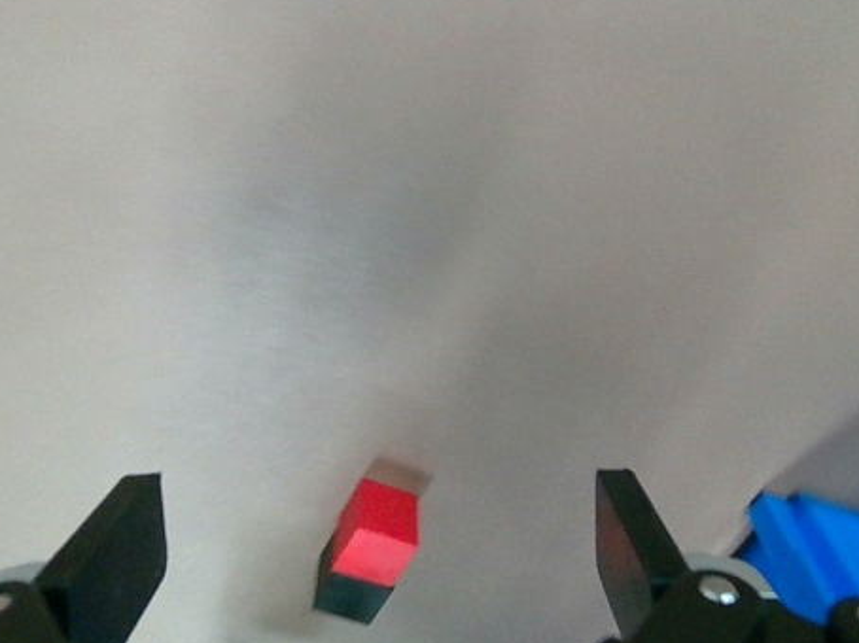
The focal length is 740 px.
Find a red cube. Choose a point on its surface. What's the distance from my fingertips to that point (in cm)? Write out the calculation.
Where the fingertips would meet: at (380, 483), depth ~ 16.4 cm
Red cube: at (379, 526), depth ~ 38.7 cm
Forward = object depth - fingertip depth = 38.7 - 16.4 = 22.3 cm
Right of the fingertips ~ -1.5 cm
Down from the fingertips ~ 10.5 cm
Total distance = sqrt(forward**2 + right**2 + down**2) = sqrt(22.3**2 + (-1.5)**2 + 10.5**2) = 24.7 cm
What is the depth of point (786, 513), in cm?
40.5
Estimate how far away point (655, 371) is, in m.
0.373
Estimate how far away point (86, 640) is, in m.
0.115
